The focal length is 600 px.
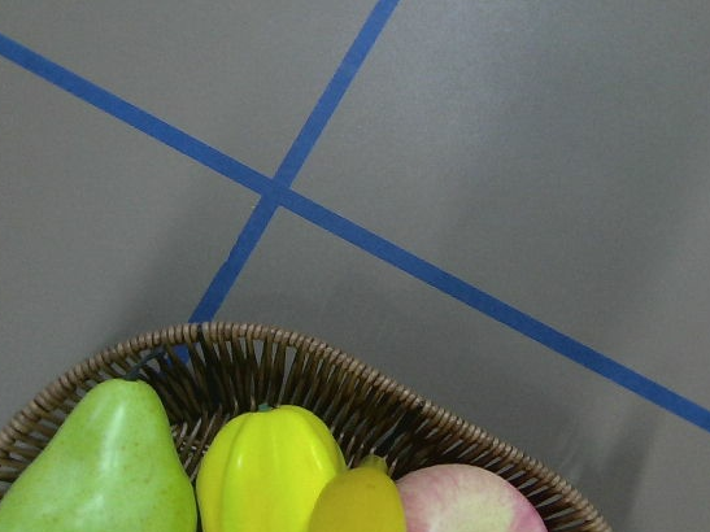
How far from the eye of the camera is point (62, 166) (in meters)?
0.31

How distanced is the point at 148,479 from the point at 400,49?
24.4cm

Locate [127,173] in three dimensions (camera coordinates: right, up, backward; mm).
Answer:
(-118, 48, -314)

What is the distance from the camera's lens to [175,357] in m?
0.27

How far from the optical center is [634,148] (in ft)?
1.06

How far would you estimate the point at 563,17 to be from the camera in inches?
12.99

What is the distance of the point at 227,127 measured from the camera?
318mm

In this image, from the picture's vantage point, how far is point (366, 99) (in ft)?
1.05

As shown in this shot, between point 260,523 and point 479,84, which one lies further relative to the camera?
point 479,84

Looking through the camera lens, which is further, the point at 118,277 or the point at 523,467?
the point at 118,277

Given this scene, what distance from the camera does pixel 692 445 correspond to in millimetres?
306

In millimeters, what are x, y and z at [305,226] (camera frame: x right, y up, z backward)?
(-26, 21, -313)

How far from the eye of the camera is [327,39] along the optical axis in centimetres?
32.5

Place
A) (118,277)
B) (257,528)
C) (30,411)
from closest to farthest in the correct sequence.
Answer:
(257,528), (30,411), (118,277)

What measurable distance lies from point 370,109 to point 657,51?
166 mm

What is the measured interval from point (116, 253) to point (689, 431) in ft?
1.02

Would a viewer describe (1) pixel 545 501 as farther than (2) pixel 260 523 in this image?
Yes

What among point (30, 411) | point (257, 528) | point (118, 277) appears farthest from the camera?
point (118, 277)

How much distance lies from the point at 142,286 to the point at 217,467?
10.8cm

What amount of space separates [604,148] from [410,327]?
0.475 feet

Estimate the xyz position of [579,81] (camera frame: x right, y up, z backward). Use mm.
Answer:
(124, 102, -326)

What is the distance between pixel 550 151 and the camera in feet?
1.05

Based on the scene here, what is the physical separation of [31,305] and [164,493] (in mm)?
129
